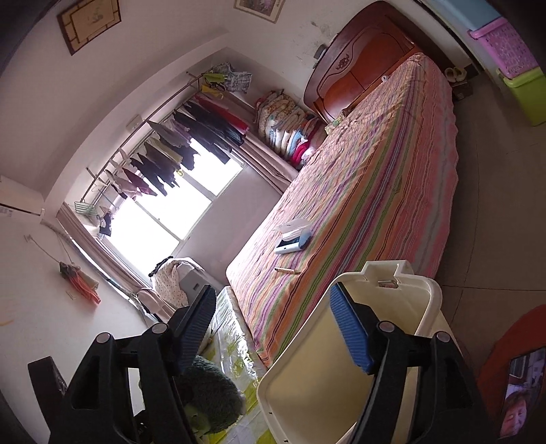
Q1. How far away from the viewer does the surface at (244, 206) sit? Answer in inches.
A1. About 118.2 inches from the camera.

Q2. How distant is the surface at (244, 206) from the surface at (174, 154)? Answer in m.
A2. 1.255 meters

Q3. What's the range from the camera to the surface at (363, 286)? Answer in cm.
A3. Depth: 25.2 centimeters.

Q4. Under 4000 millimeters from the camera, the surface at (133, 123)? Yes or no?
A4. yes

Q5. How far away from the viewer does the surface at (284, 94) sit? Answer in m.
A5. 2.425 meters or so.

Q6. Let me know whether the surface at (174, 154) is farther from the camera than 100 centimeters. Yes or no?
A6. yes

